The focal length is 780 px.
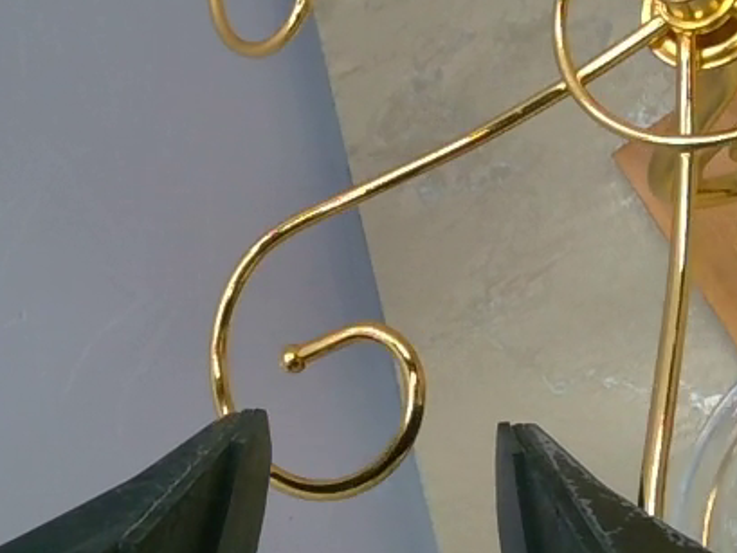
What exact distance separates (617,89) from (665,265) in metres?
0.12

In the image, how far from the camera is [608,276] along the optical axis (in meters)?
0.46

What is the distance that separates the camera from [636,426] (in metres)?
0.45

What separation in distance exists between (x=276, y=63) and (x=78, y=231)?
24.9 centimetres

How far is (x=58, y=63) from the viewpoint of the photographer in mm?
430

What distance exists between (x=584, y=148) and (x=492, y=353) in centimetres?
14.4

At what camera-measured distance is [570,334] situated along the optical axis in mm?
474

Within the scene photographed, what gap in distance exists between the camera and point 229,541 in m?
0.11

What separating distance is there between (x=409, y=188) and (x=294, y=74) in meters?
0.14

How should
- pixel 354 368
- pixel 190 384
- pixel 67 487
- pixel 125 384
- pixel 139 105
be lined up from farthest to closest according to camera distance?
1. pixel 354 368
2. pixel 139 105
3. pixel 190 384
4. pixel 125 384
5. pixel 67 487

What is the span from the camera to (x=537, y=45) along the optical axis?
50.3 centimetres

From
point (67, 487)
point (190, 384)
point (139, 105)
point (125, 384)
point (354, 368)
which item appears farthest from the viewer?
point (354, 368)

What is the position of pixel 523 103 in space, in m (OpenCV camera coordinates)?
(0.098, -0.109, 0.479)

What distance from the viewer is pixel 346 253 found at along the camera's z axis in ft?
1.86

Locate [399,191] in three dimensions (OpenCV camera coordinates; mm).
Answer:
(23, -61, 556)

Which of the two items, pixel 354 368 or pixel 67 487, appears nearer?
pixel 67 487

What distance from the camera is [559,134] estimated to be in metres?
0.49

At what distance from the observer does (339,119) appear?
1.944 ft

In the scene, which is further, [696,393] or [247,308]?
[247,308]

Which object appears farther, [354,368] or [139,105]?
[354,368]

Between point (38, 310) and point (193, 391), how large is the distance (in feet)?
0.32

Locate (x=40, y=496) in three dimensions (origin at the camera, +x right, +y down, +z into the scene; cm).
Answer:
(-14.2, 9.5, 34.7)

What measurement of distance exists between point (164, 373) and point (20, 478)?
0.315 feet
